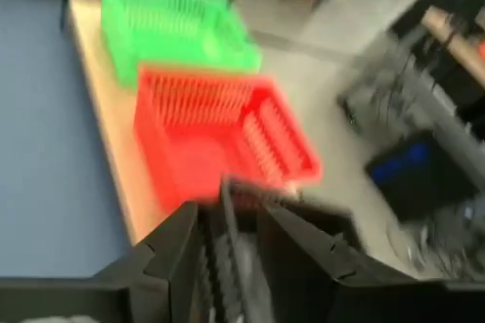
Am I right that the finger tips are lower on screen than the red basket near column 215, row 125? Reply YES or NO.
YES
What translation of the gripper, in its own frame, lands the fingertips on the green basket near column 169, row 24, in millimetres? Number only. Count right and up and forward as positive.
(-44, 69, 299)
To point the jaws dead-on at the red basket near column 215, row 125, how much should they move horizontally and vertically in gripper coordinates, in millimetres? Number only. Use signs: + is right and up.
(7, -28)
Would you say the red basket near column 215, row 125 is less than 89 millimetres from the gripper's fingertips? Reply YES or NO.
NO
